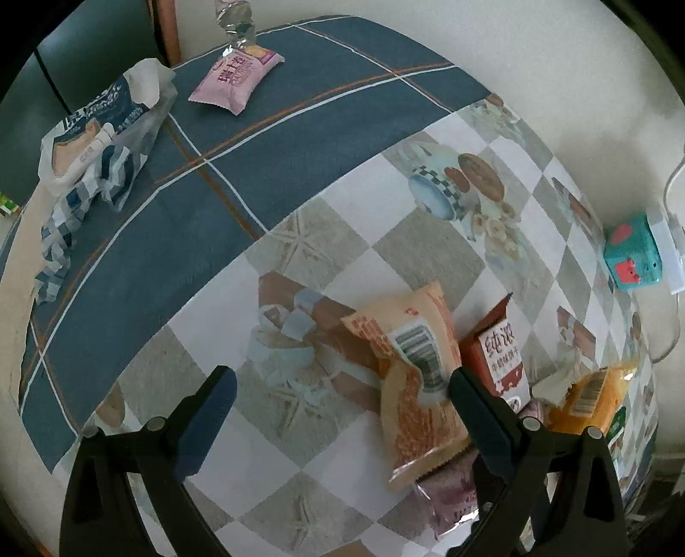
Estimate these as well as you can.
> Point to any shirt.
Not found
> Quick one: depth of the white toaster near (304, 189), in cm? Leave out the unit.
Can't see any white toaster
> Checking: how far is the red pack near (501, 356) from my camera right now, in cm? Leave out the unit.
13.3
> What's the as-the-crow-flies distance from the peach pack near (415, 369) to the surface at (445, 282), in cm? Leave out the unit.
7.4
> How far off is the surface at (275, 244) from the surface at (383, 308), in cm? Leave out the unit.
7.3
